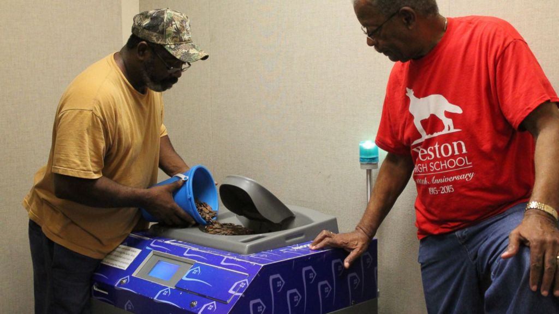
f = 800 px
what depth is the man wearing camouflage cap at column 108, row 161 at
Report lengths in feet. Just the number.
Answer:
8.8
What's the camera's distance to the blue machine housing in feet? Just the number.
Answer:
7.7
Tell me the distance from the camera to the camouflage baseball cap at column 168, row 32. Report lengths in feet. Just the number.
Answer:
9.1
